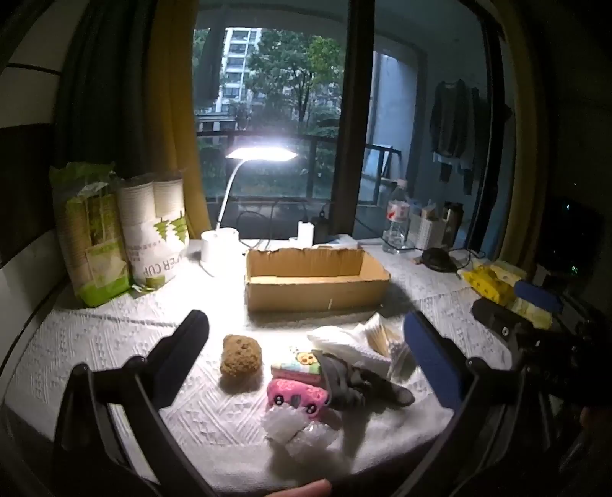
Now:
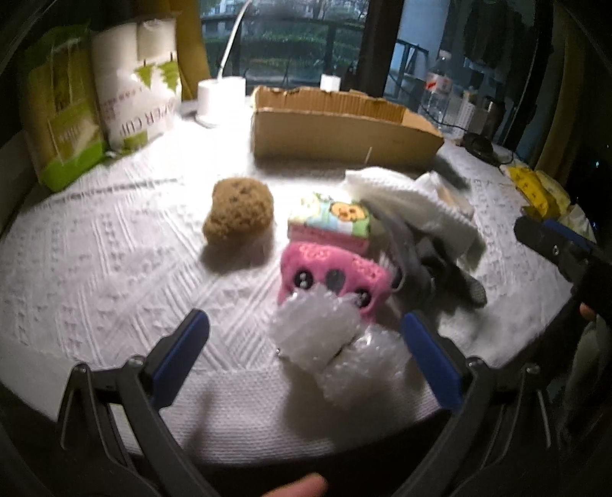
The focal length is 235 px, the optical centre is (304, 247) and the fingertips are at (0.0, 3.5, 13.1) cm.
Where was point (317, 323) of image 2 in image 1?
[283, 421]
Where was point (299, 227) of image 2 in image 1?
[277, 369]
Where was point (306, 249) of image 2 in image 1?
[281, 383]
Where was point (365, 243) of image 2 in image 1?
[317, 377]
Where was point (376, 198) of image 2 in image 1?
[326, 348]
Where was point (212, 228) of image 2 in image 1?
[226, 369]
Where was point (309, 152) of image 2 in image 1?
[287, 307]
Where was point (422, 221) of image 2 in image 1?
[354, 361]
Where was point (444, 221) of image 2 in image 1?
[366, 361]
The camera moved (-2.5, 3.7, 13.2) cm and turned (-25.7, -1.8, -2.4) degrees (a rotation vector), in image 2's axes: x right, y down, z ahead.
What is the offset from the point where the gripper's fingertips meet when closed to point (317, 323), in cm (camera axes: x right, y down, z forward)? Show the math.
Same point in image 1: (283, 421)
Lens distortion: too large to triangulate
Depth ≈ 10.5 cm
Right of the camera ≈ 0.6 cm
Down from the camera ≈ 3.6 cm
Offset = (right, down, depth) - fingertips = (0.6, 3.6, 10.5) - (0.0, 3.5, 13.1) = (0.6, 0.1, -2.6) cm
Between the fingers? yes
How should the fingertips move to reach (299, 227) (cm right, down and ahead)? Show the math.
Same point in image 1: (277, 369)
Lens distortion: too large to triangulate
Depth ≈ 17.3 cm
Right of the camera = (x - centre x) * depth / focal length = (299 - 304) * 17.3 / 235 = -0.4 cm
Down from the camera = (y - centre y) * depth / focal length = (227 - 247) * 17.3 / 235 = -1.5 cm
Offset = (right, down, depth) - fingertips = (-0.4, -1.5, 17.3) - (0.0, 3.5, 13.1) = (-0.4, -5.0, 4.2) cm
Between the fingers? no
